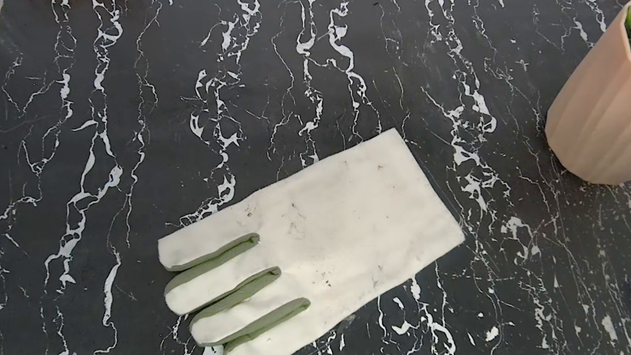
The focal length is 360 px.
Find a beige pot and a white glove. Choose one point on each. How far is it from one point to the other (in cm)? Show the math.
Beige pot: at (620, 132), depth ≈ 30.0 cm
White glove: at (326, 238), depth ≈ 32.3 cm
Difference in the image plane ≈ 26.2 cm
Depth difference = 32.3 − 30.0 = 2.3 cm
Straight-line distance = √(difference in the image plane² + depth difference²) = √(26.2² + 2.3²) = 26.3 cm
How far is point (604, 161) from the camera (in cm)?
33.0
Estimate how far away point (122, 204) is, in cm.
32.9
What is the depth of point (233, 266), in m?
0.307
